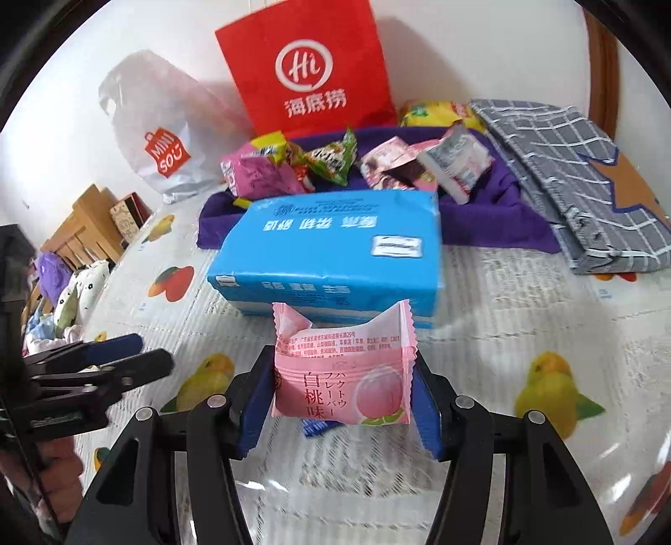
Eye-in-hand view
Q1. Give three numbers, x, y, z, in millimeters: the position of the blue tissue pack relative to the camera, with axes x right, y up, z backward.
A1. (-1, 16, -145)

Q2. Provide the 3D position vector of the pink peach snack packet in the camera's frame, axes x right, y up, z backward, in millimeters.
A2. (4, -33, -92)

